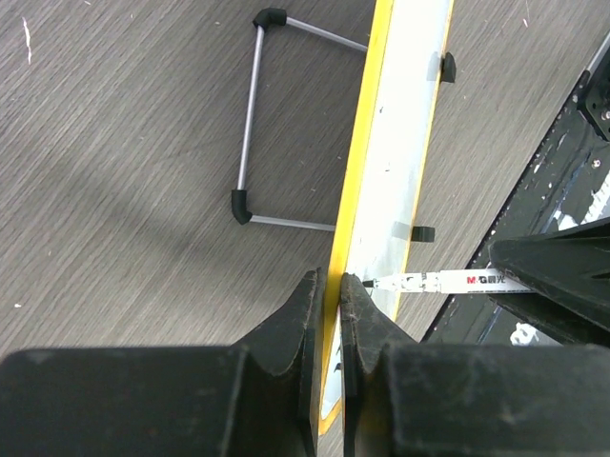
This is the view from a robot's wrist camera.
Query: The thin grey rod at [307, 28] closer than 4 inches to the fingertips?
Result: no
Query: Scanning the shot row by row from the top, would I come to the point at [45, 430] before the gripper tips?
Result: No.
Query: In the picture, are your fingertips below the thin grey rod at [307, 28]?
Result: Yes.
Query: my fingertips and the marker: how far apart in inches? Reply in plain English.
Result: From the end effector fingertips to the marker it is 2.6 inches.
